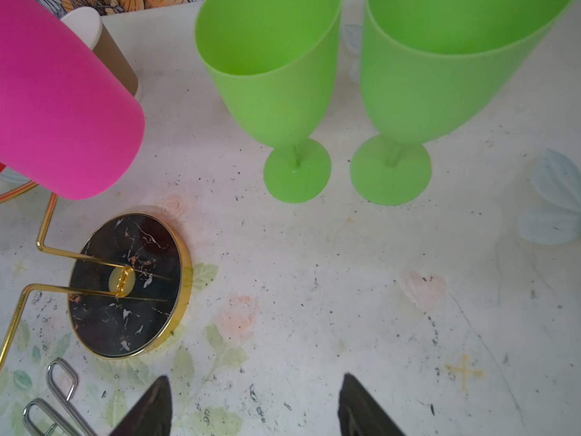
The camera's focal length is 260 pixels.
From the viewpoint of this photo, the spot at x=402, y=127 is 0.176 m away.
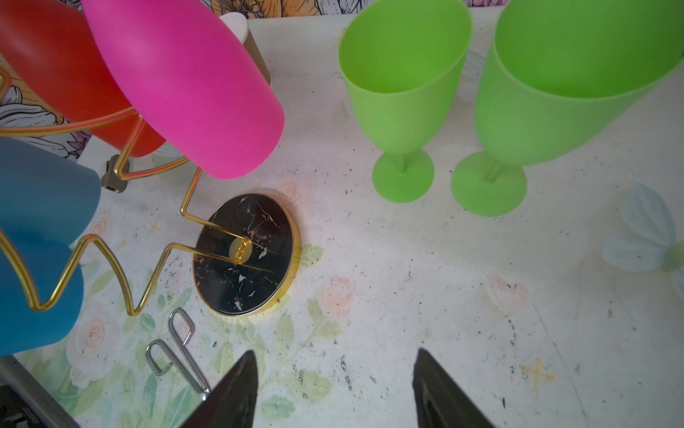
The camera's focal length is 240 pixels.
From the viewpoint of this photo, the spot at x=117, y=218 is 0.436 m away.
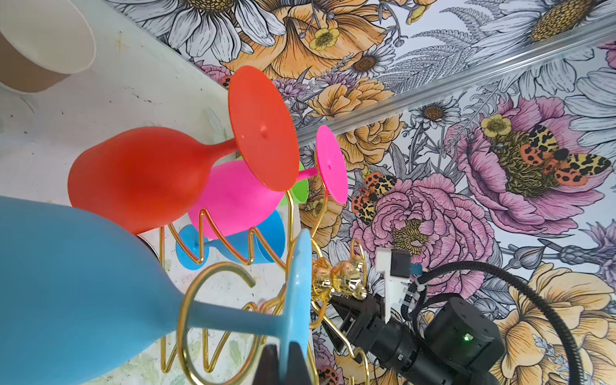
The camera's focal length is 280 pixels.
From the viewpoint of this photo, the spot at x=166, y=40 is 0.537 m away.
